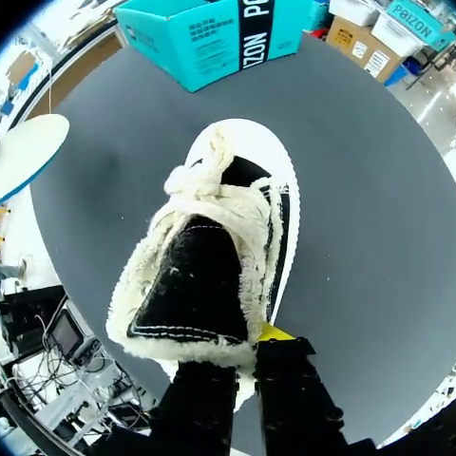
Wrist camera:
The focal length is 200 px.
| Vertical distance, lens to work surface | 8.8 in |
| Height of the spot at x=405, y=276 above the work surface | 0.0 in |
